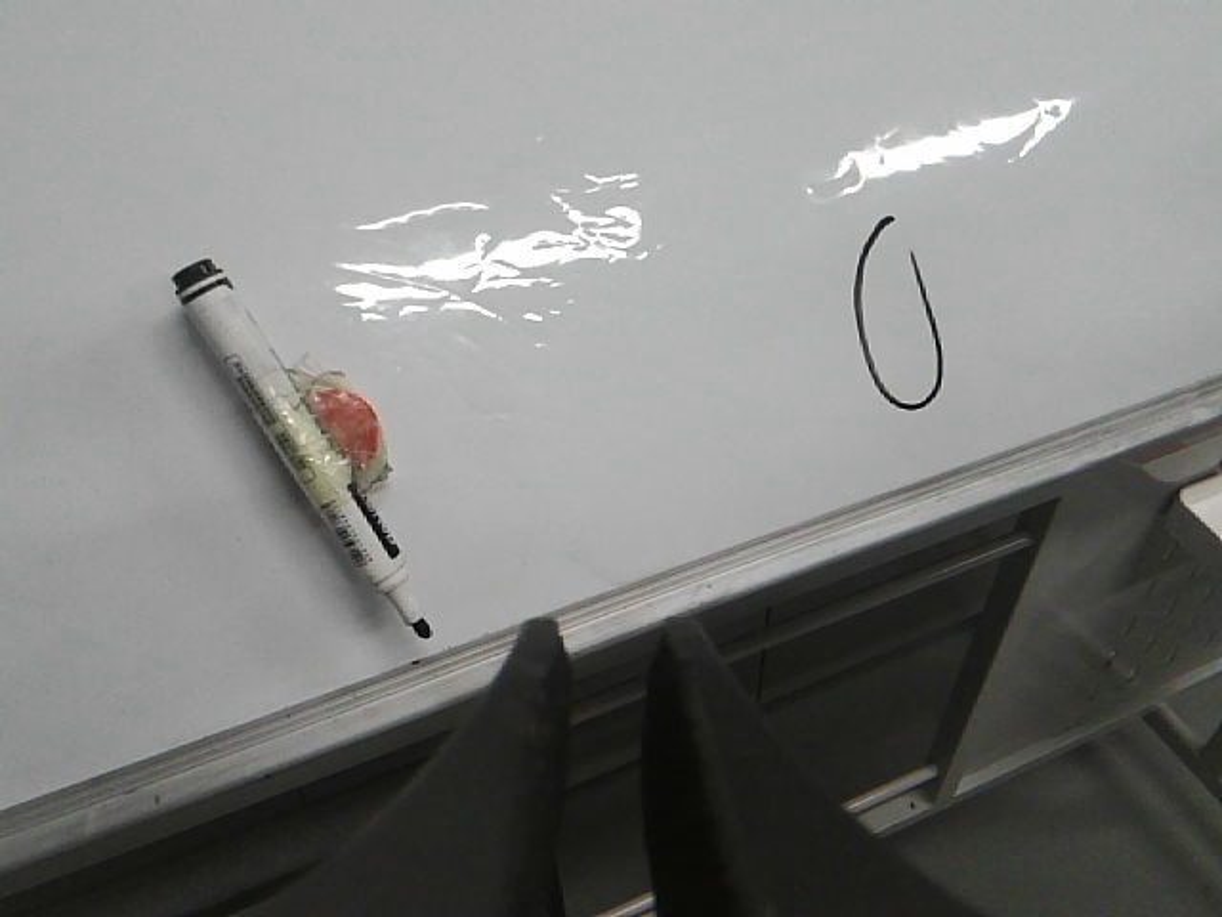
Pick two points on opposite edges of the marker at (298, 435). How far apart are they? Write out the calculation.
Real size ≈ 13.6 cm
Endpoints: (187, 268), (430, 634)
Size in pixels = √((430 - 187)² + (634 - 268)²) = 439 px
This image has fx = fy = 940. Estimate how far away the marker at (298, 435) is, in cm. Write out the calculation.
Distance = focal length × real size / size in pixels = 940 × 13.6 / 439 = 29.1 cm
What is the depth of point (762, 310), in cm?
35.9
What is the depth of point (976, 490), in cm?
39.2
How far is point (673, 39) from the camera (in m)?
0.337
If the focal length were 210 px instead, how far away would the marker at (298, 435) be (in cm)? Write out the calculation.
Distance = focal length × real size / size in pixels = 210 × 13.6 / 439 = 6.5 cm
